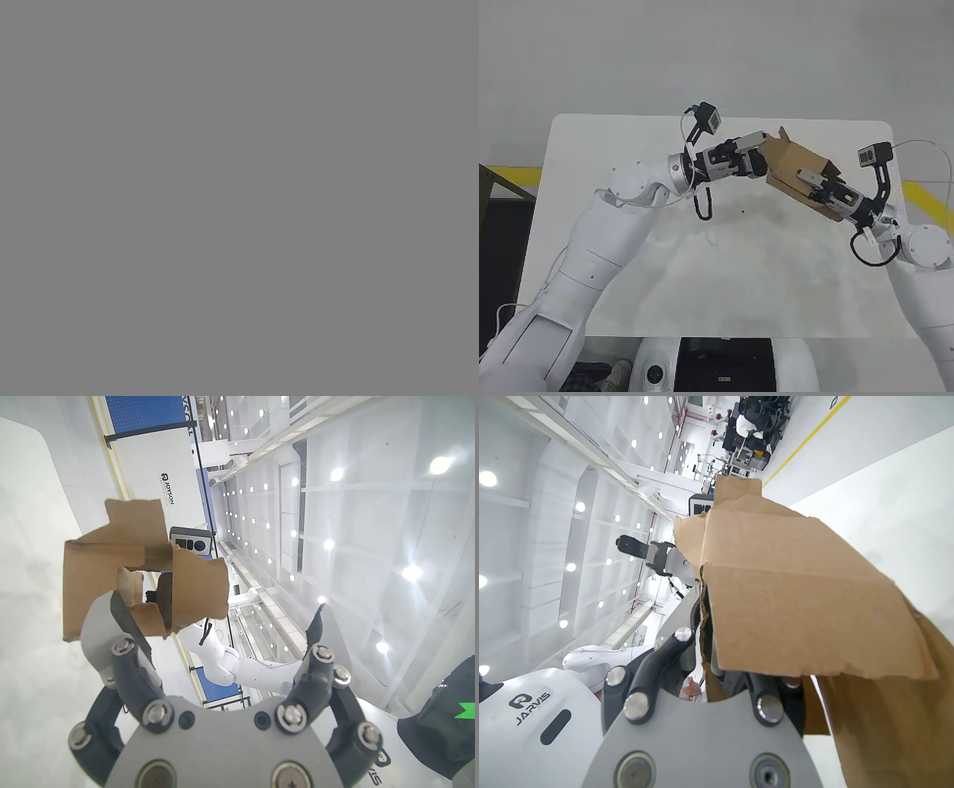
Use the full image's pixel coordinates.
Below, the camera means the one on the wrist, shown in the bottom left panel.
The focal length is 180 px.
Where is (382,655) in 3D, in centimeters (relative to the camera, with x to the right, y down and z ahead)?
(375.4, 145.4, 408.1)

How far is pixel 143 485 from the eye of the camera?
2.478 meters

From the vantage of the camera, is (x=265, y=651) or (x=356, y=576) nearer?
(x=356, y=576)

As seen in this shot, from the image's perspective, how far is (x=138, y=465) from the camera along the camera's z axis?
7.742 ft

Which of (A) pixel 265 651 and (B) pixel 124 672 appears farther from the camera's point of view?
(A) pixel 265 651

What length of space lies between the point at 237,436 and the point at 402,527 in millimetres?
5952

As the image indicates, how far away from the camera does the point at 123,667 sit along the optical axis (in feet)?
0.227

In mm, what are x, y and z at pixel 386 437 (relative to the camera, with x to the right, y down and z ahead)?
(2965, -2926, 2917)

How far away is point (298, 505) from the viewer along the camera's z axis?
5.331m

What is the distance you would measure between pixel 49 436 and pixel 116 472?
52.93 inches

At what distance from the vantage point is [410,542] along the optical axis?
314.4 centimetres

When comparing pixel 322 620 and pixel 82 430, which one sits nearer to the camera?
pixel 322 620

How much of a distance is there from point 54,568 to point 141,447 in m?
2.845

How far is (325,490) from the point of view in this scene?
14.248ft

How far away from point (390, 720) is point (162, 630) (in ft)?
1.632

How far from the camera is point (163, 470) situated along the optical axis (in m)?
2.428

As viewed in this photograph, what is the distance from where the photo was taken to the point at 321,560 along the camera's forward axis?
5055 mm

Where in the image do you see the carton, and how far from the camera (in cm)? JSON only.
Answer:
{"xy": [96, 570], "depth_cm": 13.7}
